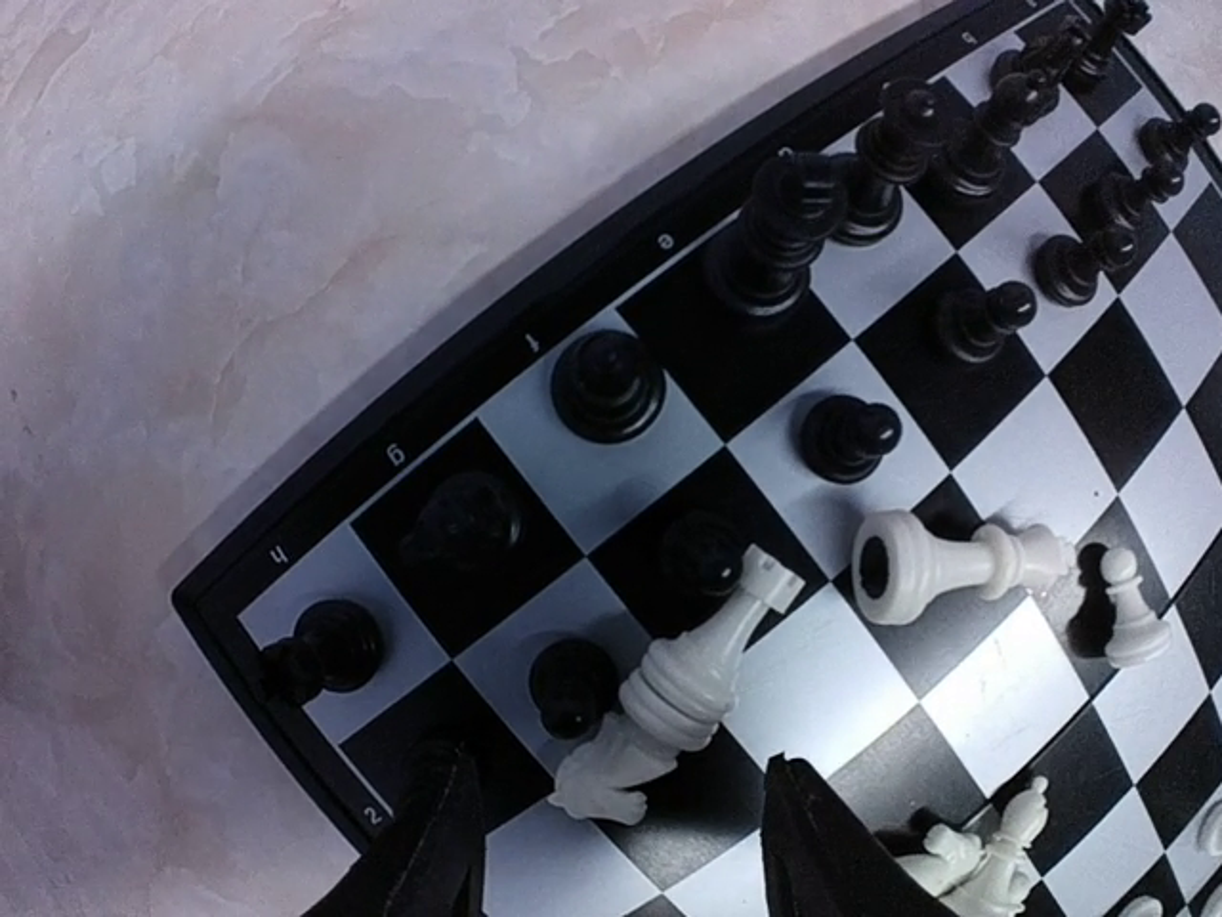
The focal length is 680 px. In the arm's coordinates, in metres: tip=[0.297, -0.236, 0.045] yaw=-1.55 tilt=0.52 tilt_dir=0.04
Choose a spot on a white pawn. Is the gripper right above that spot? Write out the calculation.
White pawn: at (1138, 640)
Spot straight below the gripper: (622, 760)
Offset right in the picture ≈ 0.104 m
Offset up in the picture ≈ 0.013 m
Picture right, in the arm's axes = (cos(yaw), sin(yaw)) = (cos(-1.55), sin(-1.55)) = (0.021, -1.000)
Picture up, in the arm's axes = (-sin(yaw), cos(yaw)) = (1.000, 0.021)
Move = offset right × picture right + offset up × picture up = 0.104 × (0.021, -1.000) + 0.013 × (1.000, 0.021) = (0.015, -0.104) m
Goal = tip + move = (0.297, -0.236) + (0.015, -0.104) = (0.312, -0.340) m
Distance to move = √(0.015² + (-0.104)²) = 0.105 m
Lined up (within 0.02 m)? 0.105 ≥ 0.02, so no
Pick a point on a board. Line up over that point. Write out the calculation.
Board: at (1083, 434)
Spot straight below the gripper: (622, 760)
Offset right in the picture ≈ 0.098 m
Offset up in the picture ≈ 0.056 m
Picture right, in the arm's axes = (cos(yaw), sin(yaw)) = (cos(-1.55), sin(-1.55)) = (0.021, -1.000)
Picture up, in the arm's axes = (-sin(yaw), cos(yaw)) = (1.000, 0.021)
Move = offset right × picture right + offset up × picture up = 0.098 × (0.021, -1.000) + 0.056 × (1.000, 0.021) = (0.058, -0.097) m
Goal = tip + move = (0.297, -0.236) + (0.058, -0.097) = (0.355, -0.333) m
Distance to move = √(0.058² + (-0.097)²) = 0.113 m
Lined up before the move (within 0.02 m)? 0.113 ≥ 0.02, so no
